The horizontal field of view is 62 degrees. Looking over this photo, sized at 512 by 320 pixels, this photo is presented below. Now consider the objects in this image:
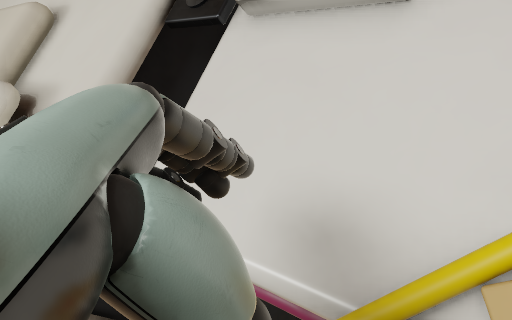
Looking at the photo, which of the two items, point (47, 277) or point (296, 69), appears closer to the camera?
point (47, 277)

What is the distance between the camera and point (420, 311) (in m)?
0.260

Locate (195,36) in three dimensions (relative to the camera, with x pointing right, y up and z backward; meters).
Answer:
(-0.105, 0.213, -0.739)

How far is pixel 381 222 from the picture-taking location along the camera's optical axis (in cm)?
31.0

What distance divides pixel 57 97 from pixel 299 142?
1.360 feet

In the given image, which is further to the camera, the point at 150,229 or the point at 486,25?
the point at 486,25

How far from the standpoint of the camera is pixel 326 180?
0.354 m

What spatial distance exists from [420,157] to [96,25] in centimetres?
55.5

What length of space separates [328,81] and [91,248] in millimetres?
355

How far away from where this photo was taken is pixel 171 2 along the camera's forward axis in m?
0.627

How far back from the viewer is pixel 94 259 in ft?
0.241

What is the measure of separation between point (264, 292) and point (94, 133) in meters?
0.328

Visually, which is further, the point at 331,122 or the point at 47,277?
the point at 331,122

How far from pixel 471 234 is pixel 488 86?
4.44 inches

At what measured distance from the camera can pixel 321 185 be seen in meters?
0.354

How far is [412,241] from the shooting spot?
0.955ft

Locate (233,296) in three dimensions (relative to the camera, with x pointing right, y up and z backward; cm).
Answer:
(-0.5, -3.2, -9.9)

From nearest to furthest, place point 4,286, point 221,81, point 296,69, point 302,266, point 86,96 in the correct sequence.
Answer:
point 4,286 → point 86,96 → point 302,266 → point 296,69 → point 221,81

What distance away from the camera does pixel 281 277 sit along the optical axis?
33.8 centimetres

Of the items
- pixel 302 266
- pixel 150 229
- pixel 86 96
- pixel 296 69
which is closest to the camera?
pixel 150 229

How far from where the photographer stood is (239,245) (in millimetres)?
374

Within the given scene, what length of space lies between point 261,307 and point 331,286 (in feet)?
0.687

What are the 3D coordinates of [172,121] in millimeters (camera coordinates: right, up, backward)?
(-29, 13, -146)
